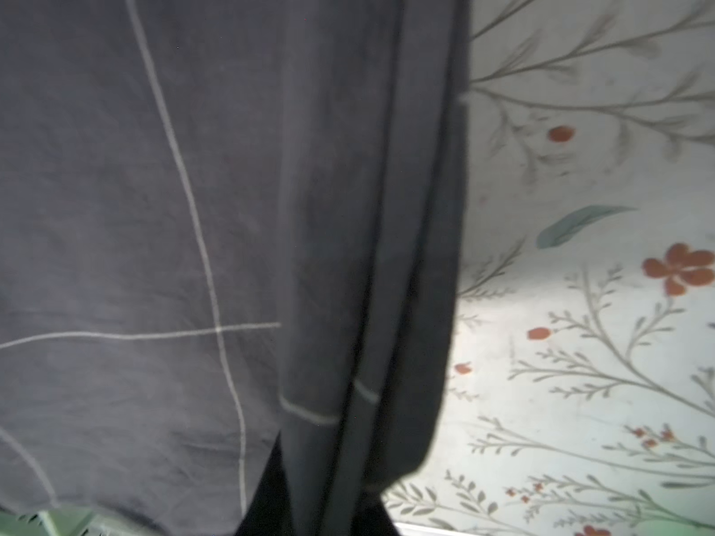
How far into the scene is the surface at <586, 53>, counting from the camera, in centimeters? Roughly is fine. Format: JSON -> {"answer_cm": 12}
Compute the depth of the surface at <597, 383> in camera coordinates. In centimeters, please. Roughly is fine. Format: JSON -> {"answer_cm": 15}
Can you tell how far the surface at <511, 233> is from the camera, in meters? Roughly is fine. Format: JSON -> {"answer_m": 0.14}
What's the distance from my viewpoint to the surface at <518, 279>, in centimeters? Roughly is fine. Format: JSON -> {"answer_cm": 14}
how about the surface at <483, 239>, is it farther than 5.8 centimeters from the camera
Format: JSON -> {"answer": true}
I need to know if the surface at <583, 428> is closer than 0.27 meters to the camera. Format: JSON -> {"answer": true}
